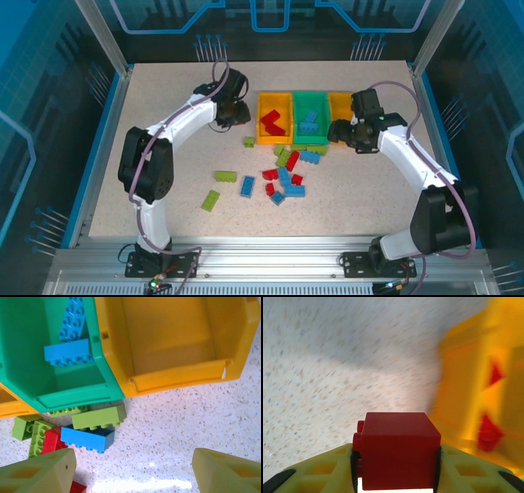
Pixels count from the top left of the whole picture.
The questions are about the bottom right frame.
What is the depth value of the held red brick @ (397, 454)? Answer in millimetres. 79 mm.
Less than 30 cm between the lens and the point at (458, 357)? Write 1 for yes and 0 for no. 1
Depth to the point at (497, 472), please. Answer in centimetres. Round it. 6 cm.
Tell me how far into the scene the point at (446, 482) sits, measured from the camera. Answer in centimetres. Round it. 7 cm.
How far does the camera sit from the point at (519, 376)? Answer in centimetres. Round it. 20 cm.
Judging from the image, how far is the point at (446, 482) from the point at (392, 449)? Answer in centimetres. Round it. 3 cm.
